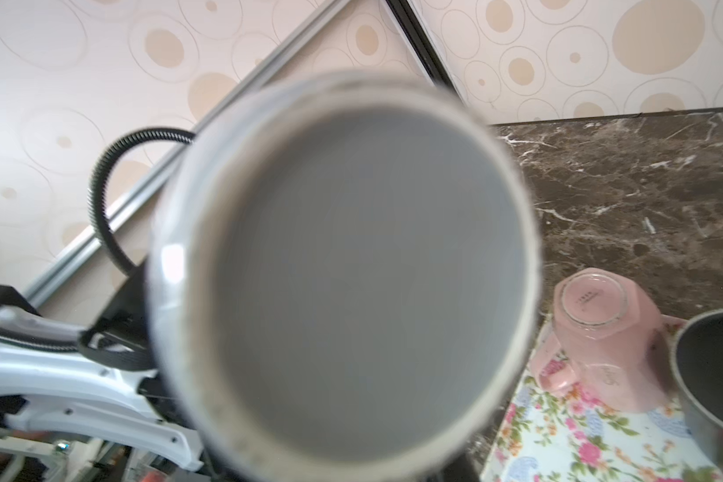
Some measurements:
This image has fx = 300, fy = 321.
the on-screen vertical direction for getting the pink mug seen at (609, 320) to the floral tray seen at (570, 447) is down
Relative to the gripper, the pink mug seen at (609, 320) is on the right.
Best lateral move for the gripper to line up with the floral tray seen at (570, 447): right.
